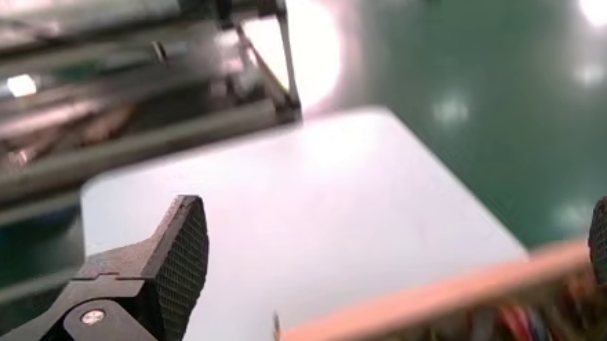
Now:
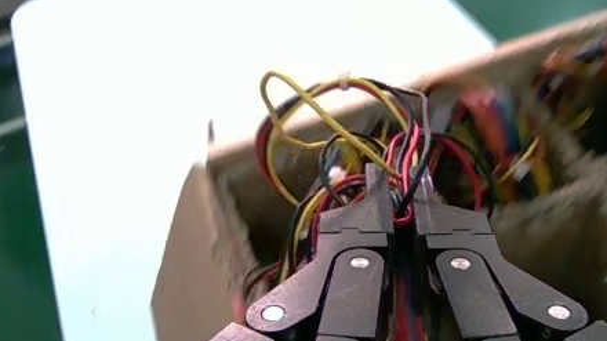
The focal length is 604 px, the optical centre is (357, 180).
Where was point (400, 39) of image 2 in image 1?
[431, 233]
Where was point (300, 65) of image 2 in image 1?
[339, 253]
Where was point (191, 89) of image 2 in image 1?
[239, 269]
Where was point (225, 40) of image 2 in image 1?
[272, 226]
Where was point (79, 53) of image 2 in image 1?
[140, 230]
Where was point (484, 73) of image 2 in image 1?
[516, 295]
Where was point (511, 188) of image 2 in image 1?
out of view
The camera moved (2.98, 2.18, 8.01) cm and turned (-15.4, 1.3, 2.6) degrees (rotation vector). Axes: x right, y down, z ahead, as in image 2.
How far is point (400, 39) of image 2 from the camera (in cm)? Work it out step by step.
Match in image 1: (431, 233)
Lens distortion: small
Without the rotation = (431, 233) rotated by (15.4, -1.3, -2.6) degrees = (417, 66)
Disparity in y = 66 - 39 = 27 px
Pixels from centre = 66 - 180 = -114 px
Depth = (focal length * move down - pixels from centre * move ahead) / disparity = (604 * 2.18 - (-114) * 8.01) / 27 = (1316.72 - (-913.14)) / 27 = 2229.86 / 27 = 82.6 cm
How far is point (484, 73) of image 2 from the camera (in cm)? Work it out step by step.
Match in image 1: (516, 295)
Lens distortion: small
Without the rotation = (516, 295) rotated by (15.4, -1.3, -2.6) degrees = (501, 124)
Disparity in y = 124 - 73 = 51 px
Pixels from centre = 124 - 180 = -56 px
Depth = (focal length * move down - pixels from centre * move ahead) / disparity = (604 * 2.18 - (-56) * 8.01) / 51 = (1316.72 - (-448.56)) / 51 = 1765.28 / 51 = 34.6 cm
